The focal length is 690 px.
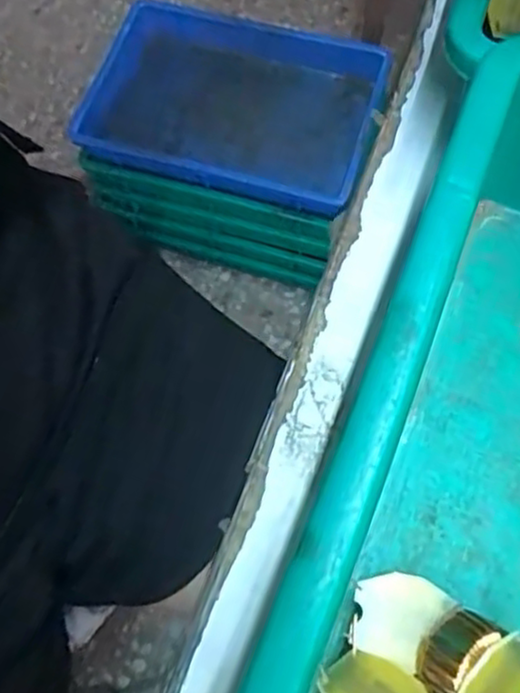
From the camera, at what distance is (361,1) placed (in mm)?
1283

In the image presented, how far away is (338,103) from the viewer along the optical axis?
0.907 meters

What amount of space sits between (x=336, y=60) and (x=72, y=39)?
2.083ft

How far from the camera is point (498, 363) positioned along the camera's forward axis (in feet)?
0.826

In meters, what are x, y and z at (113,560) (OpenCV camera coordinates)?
(-0.081, 0.118, 0.399)

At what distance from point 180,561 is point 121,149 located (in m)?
0.605

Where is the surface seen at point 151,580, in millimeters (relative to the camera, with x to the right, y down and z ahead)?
(-60, 131, 405)

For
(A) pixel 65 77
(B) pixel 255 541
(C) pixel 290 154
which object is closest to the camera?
(B) pixel 255 541

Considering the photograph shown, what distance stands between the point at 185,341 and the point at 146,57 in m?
0.660

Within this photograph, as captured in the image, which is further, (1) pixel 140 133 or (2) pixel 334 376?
(1) pixel 140 133

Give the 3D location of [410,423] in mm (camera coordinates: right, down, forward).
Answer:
(54, 27, 244)

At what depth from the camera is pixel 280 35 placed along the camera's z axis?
0.915 metres

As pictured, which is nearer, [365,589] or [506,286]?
[365,589]

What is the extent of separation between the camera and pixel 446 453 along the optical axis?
0.241m

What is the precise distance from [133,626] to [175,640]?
0.057 metres

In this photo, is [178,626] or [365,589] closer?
[365,589]

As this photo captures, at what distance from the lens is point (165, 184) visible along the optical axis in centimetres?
90.4

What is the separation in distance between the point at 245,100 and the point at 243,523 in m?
0.812

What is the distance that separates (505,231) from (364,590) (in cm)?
14.9

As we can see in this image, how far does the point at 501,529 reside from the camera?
0.761 feet

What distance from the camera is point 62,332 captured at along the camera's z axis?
1.276 ft

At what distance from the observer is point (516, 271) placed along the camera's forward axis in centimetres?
26.2

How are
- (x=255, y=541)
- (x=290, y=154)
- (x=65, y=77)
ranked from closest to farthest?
(x=255, y=541) < (x=290, y=154) < (x=65, y=77)
